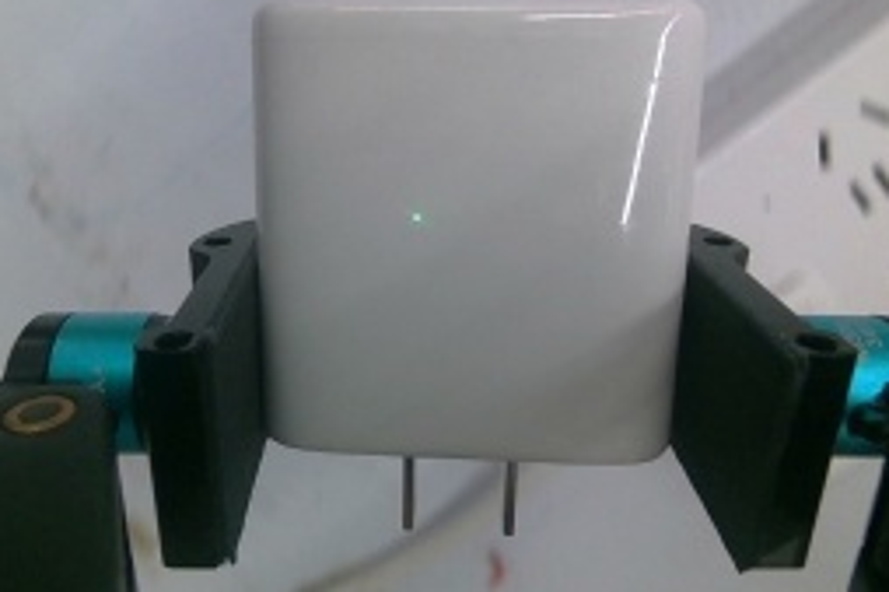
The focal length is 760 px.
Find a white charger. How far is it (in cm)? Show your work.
Location: (477, 120)
Edge pixels: (260, 229), (687, 229)
Size in pixels = 687 - 260 = 427 px
Physical size ~ 5.0 cm
Distance from the camera = focal length * physical size / size in pixels = 760 * 5.0 / 427 = 8.9 cm
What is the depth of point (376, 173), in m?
0.088
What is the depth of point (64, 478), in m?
0.062
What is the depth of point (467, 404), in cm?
9.3
